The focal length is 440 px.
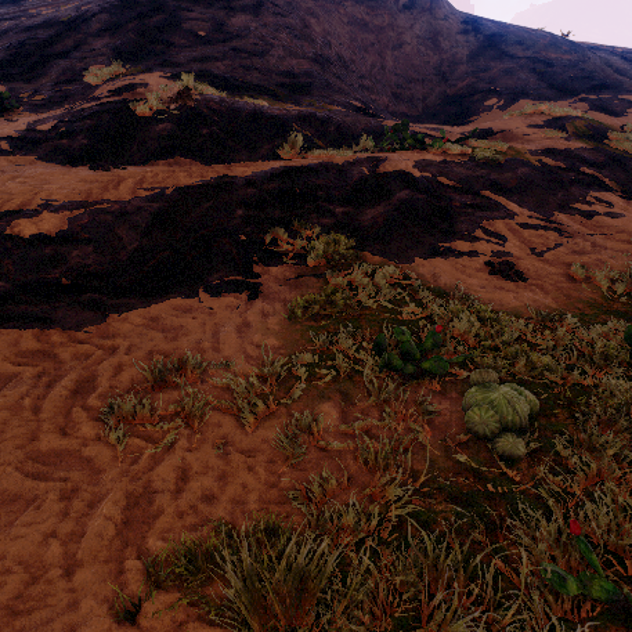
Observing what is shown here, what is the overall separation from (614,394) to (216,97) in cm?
771

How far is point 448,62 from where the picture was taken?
1637 centimetres

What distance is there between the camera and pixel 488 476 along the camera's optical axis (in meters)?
2.51

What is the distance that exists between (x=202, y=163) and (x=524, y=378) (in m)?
6.15

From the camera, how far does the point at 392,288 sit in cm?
468

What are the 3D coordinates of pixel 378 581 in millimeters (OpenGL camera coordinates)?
(224, -1003, -1838)

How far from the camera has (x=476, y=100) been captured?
15367 millimetres

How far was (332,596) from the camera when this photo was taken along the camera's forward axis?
173cm

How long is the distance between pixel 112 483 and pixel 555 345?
347 centimetres

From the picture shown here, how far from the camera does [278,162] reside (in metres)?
6.39

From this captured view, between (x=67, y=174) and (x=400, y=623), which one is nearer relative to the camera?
(x=400, y=623)

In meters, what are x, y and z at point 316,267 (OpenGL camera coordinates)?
(-0.02, 0.57, -5.08)

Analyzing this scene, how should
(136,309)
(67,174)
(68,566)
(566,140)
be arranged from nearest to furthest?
(68,566) < (136,309) < (67,174) < (566,140)

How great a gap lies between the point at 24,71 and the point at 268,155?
7.70m

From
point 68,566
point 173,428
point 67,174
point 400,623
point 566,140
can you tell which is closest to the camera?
point 400,623

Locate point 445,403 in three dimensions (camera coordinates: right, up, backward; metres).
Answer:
(0.85, -0.56, -3.14)

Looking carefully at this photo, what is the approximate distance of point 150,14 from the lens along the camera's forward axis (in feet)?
37.9

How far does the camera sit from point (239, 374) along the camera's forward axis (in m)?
3.38

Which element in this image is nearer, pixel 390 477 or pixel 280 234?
pixel 390 477

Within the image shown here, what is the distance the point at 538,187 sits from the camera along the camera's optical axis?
7.63m

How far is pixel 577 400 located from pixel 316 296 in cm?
221

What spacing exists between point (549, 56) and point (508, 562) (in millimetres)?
20166

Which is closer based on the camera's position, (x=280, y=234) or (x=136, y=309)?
(x=136, y=309)
